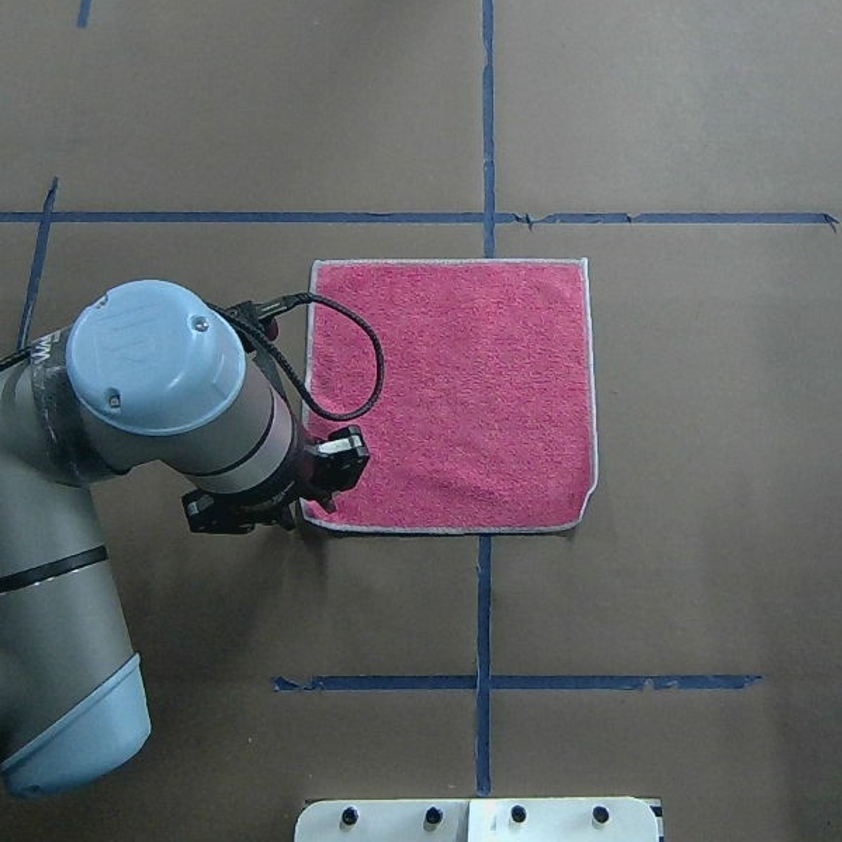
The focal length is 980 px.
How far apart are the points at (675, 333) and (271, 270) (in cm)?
36.3
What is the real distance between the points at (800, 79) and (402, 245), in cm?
41.7
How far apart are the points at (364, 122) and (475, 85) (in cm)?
11.3
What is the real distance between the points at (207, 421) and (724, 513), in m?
0.455
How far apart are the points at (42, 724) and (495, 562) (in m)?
0.374
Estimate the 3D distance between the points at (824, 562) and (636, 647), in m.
0.168
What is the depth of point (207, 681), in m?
0.758
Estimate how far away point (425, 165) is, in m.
0.917
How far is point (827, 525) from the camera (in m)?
0.800
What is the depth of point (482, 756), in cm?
73.7
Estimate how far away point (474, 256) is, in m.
0.880
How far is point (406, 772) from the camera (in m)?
0.733
